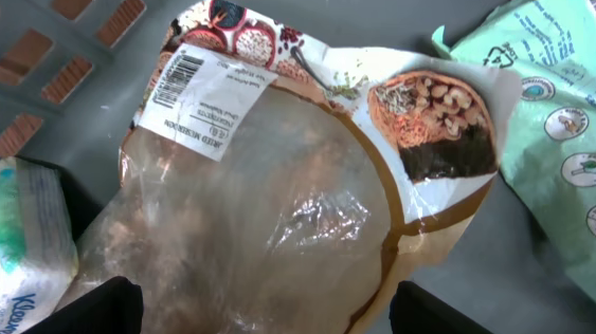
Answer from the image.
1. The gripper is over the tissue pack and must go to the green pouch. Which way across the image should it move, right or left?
right
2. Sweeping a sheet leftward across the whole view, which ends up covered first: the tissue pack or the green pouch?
the green pouch
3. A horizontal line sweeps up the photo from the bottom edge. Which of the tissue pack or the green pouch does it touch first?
the tissue pack
